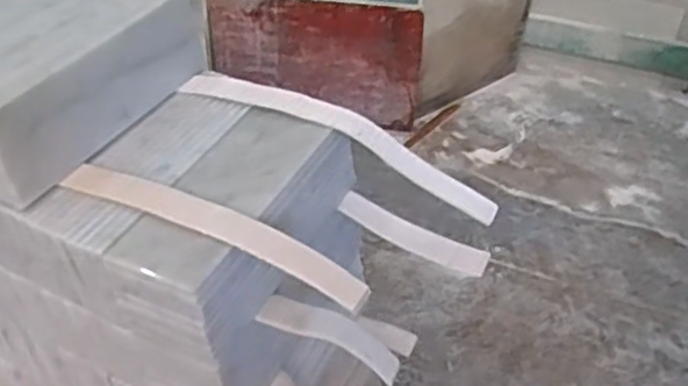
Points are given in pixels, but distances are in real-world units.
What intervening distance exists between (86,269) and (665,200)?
180.4cm

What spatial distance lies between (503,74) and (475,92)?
133 mm

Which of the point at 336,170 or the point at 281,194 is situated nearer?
the point at 281,194

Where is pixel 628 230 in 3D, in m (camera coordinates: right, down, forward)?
(0.760, 0.101, 2.022)

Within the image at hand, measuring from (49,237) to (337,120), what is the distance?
32.2 centimetres

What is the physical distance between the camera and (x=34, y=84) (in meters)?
0.728

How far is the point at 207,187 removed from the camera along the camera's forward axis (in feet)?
2.515

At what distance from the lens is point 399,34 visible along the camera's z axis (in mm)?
2158

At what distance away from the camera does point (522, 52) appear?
2.629m

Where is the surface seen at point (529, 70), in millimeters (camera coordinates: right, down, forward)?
(644, -426, 2631)

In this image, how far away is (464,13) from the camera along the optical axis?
2264mm

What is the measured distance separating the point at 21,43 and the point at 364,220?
16.31 inches

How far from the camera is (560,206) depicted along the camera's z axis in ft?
6.937

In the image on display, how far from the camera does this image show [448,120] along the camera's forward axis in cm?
243.7

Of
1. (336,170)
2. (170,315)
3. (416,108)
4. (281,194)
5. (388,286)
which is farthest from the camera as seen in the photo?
(416,108)

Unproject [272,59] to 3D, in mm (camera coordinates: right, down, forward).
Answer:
(-212, -396, 2267)

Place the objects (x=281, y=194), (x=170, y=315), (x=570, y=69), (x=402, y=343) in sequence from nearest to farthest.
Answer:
(x=170, y=315)
(x=281, y=194)
(x=402, y=343)
(x=570, y=69)

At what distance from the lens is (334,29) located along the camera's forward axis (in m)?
2.178

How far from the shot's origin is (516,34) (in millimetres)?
2560

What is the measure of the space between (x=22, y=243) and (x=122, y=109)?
0.175 metres

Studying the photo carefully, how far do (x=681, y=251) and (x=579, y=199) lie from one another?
0.302 meters

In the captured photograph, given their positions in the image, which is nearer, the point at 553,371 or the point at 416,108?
the point at 553,371
